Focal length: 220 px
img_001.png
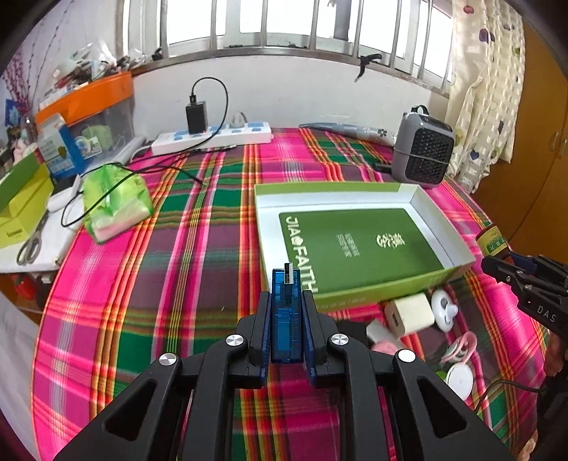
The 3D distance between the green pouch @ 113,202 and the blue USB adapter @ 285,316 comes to 242 millimeters.
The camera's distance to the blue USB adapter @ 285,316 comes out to 103 millimeters.
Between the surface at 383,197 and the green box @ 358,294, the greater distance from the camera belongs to the surface at 383,197.
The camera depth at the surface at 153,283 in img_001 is 184 millimeters.
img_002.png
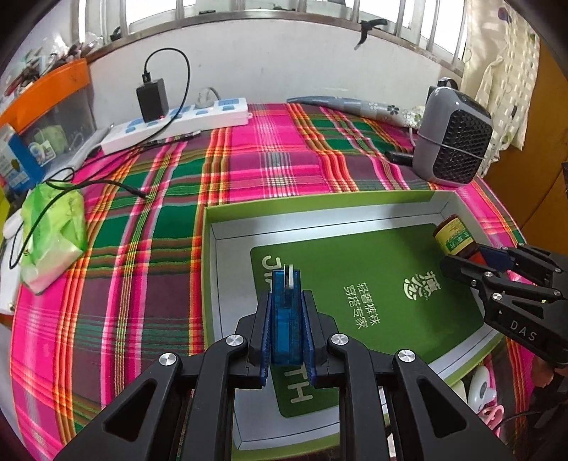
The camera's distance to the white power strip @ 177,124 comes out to 261 millimeters.
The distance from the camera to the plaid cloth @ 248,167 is 217 millimeters.
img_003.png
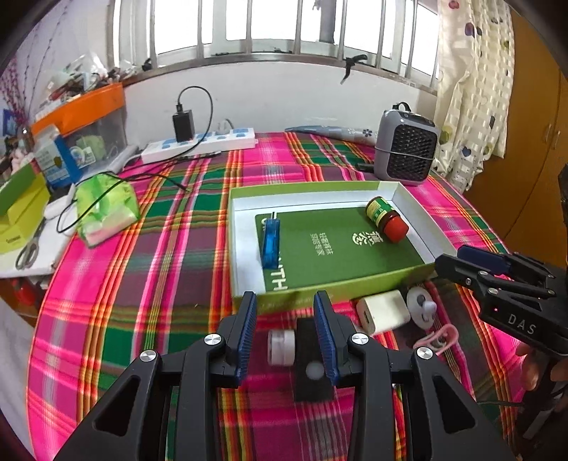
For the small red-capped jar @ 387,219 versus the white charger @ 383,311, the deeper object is the small red-capped jar.
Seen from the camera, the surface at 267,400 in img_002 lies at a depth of 98 millimeters.
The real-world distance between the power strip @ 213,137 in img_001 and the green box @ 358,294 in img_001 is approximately 383 millimeters.
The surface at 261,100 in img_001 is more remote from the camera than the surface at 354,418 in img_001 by 488 millimeters.
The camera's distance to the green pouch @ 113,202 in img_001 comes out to 202 millimeters.
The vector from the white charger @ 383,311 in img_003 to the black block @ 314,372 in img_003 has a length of 76 millimeters.
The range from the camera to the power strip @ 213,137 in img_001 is 379 millimeters.
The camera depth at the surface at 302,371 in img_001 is 142 millimeters.
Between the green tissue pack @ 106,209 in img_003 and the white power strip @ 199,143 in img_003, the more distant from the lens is the white power strip.
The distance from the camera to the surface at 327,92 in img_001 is 533 millimeters.
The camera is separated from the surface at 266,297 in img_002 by 107 millimeters.
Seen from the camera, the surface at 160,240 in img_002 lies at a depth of 159 millimeters.
